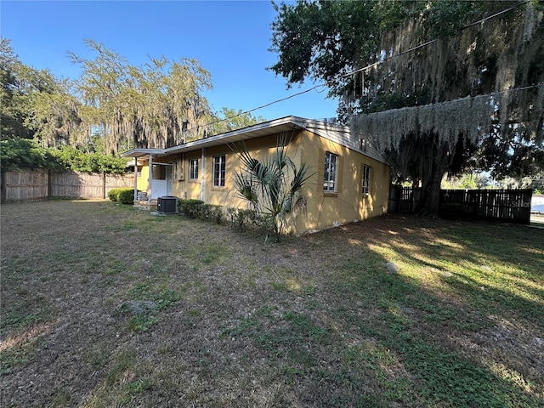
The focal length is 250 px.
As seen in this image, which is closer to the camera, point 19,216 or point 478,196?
point 19,216

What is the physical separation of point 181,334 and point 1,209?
37.8 ft

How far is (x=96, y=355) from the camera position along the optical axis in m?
2.03

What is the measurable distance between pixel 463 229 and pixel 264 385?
9.46m

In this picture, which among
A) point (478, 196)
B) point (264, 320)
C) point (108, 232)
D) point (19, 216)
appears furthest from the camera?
point (478, 196)

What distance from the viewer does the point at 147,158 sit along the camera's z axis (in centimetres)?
1382

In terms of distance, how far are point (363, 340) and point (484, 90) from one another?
900 cm

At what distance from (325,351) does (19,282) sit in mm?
3969

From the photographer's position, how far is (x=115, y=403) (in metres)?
1.61

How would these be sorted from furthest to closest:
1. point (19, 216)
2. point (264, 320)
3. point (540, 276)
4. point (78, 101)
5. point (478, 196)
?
point (78, 101) → point (478, 196) → point (19, 216) → point (540, 276) → point (264, 320)

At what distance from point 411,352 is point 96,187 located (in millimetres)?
19028

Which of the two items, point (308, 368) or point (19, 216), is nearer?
point (308, 368)

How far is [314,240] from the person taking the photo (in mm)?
6125

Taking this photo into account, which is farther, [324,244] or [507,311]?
[324,244]

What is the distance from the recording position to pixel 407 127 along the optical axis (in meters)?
6.12

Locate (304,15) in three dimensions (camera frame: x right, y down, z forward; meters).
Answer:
(1.16, -6.69, 8.73)

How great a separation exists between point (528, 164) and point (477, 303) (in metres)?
12.1

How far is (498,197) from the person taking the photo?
11406 mm

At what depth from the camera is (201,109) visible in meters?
19.3

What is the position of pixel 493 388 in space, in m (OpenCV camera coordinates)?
(1.64, 1.37, 1.83)

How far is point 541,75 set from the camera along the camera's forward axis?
21.4ft

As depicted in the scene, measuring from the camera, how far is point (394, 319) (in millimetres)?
2730

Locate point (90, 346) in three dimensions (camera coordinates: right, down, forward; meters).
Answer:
(-1.58, 1.24, 2.14)
